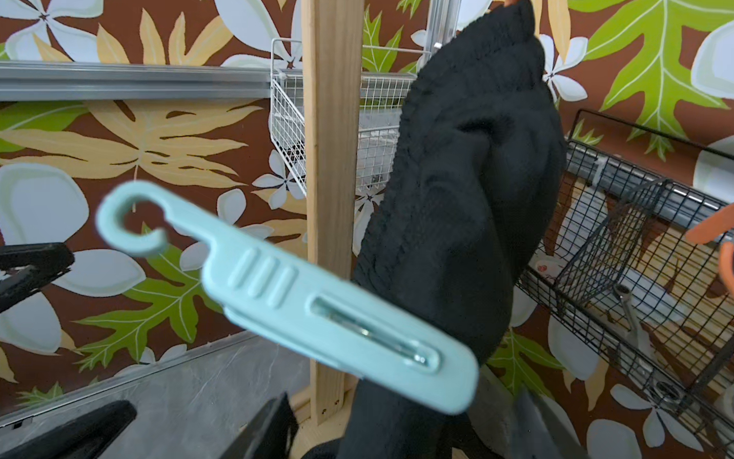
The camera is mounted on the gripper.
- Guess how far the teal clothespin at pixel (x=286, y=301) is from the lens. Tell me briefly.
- Its depth is about 7 cm.
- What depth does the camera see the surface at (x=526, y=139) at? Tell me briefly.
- Roughly 12 cm.
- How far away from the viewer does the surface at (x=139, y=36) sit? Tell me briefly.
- That's 39 cm.
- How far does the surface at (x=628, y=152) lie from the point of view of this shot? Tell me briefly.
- 36 cm or so.
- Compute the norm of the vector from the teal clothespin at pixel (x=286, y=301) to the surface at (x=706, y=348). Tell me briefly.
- Roughly 47 cm in a straight line.
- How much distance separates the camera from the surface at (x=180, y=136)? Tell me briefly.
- Estimated at 47 cm.
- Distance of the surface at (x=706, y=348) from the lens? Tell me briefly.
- Around 34 cm.
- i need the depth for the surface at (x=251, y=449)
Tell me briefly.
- I'd estimate 8 cm.
